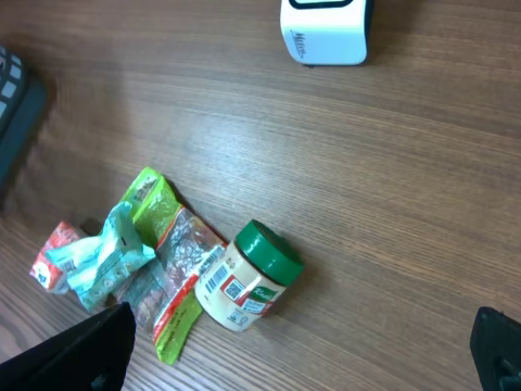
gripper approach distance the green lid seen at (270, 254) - 18 centimetres
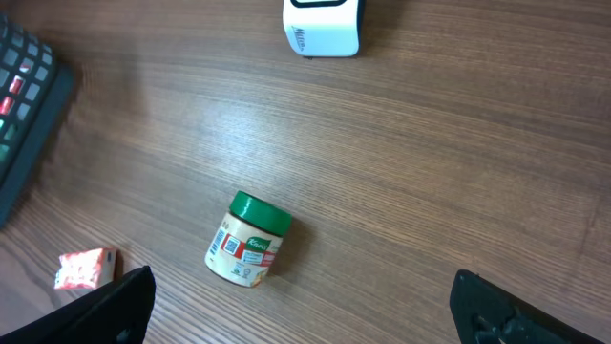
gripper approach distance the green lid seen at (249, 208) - 19 centimetres
